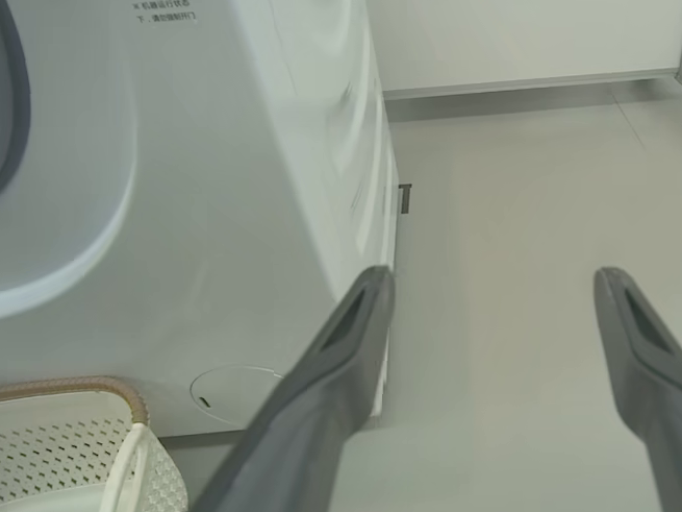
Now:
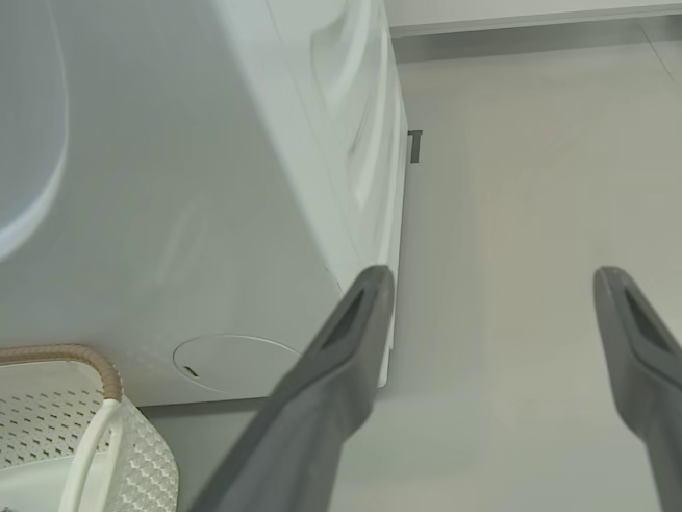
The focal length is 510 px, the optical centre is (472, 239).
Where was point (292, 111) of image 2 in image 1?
[311, 173]
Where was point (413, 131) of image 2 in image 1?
[404, 185]
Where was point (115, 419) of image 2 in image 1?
[141, 443]
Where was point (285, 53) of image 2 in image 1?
[307, 128]
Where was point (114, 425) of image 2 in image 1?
[140, 450]
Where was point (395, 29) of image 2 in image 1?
[387, 93]
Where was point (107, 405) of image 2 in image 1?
[136, 428]
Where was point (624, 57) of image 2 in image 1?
[596, 117]
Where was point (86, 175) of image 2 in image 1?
[140, 226]
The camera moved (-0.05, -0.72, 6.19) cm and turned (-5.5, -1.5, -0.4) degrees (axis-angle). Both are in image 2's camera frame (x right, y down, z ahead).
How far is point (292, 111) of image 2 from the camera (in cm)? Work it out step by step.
In image 1: (311, 173)
Lens distortion: small
With the camera's turn undone = (311, 173) rotated by (5.5, 1.5, 0.4) degrees = (324, 122)
Shift in x = 324 - 292 = 32 px
Pixels from centre = 324 - 472 = -148 px
Depth = (focal length × move right - pixels from centre × move ahead) / shift = (510 × (-0.05) - (-148) × 6.19) / 32 = (-25.5 - (-916.12)) / 32 = 890.62 / 32 = 27.8 cm
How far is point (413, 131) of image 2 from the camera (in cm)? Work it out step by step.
In image 1: (404, 185)
Lens distortion: small
With the camera's turn undone = (404, 185) rotated by (5.5, 1.5, 0.4) degrees = (417, 135)
Shift in x = 417 - 413 = 4 px, too small to triangulate
Depth ≈ 77.5 cm
